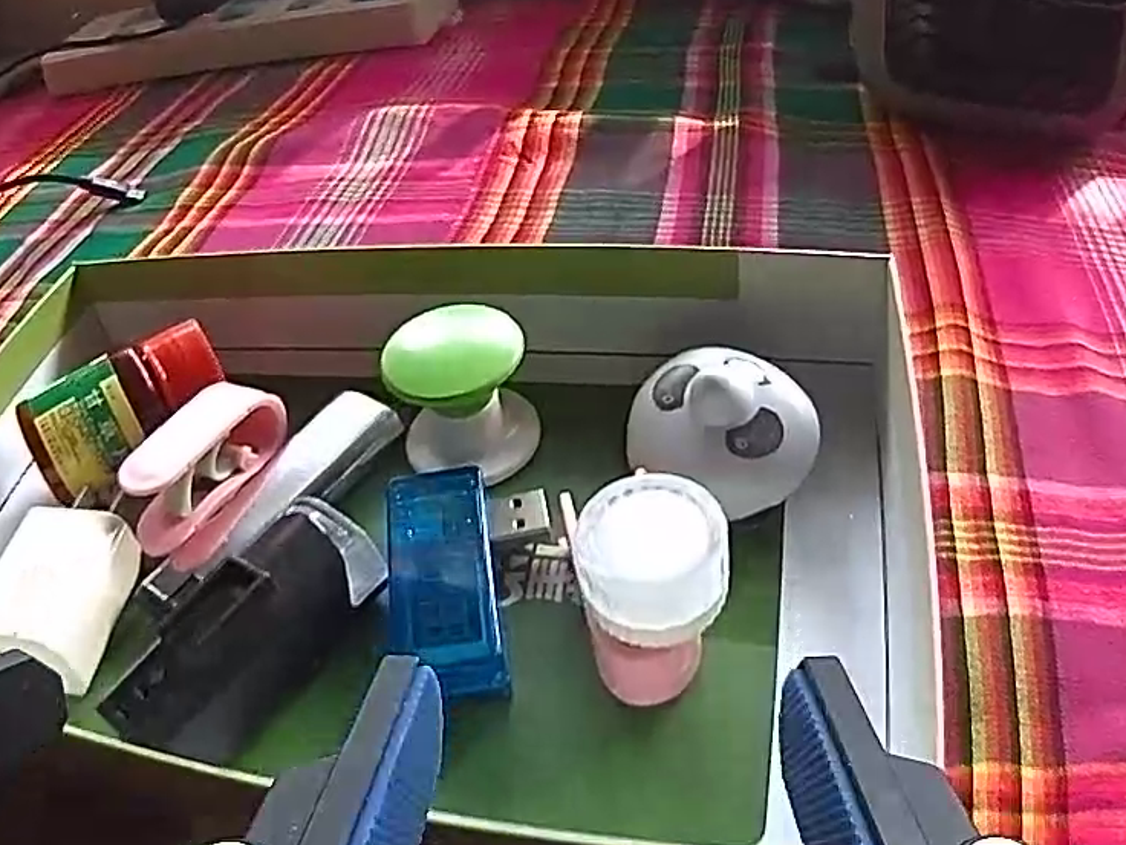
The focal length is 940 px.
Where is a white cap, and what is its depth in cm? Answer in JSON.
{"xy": [654, 535], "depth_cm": 16.6}
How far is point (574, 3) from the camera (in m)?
0.478
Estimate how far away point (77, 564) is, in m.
0.189
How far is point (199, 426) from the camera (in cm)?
21.3
